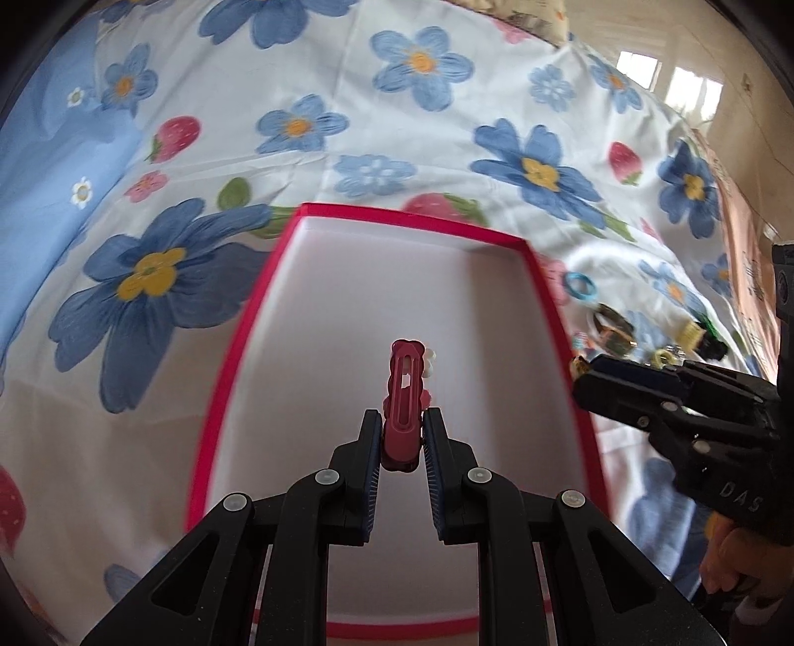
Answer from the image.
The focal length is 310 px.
One statement says the red box seen at (546,308) is right of the image centre; another says it is left. Which should be rejected, the second or the first?
the second

Would the red box seen at (546,308) be cut away before the middle if you cropped the photo bit by bit from its left side?
no

